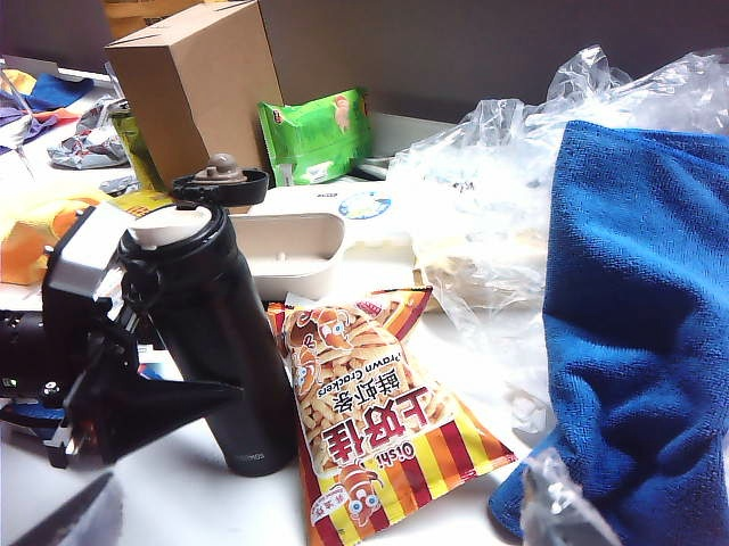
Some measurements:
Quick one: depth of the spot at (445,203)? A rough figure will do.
Roughly 524 millimetres.
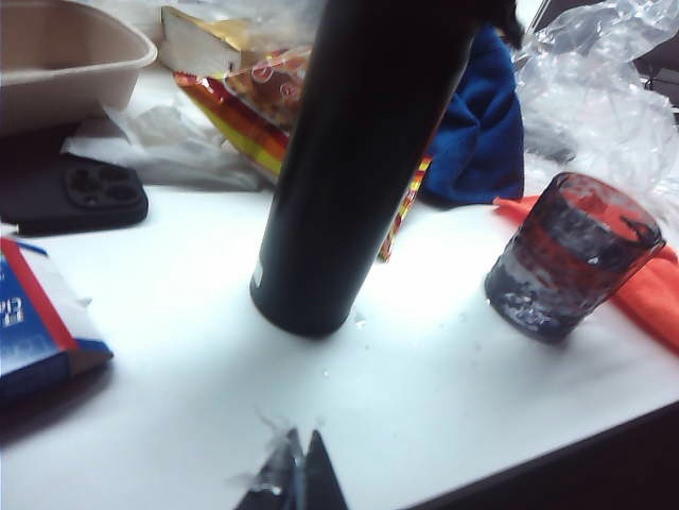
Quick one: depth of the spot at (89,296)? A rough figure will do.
Roughly 253 millimetres.
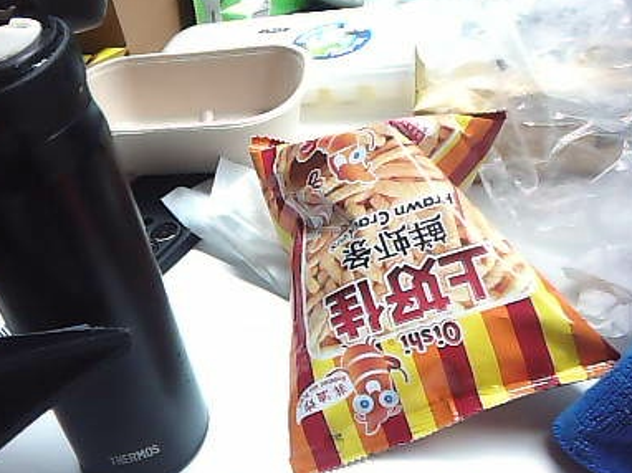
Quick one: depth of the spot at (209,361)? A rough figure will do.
Roughly 392 millimetres.
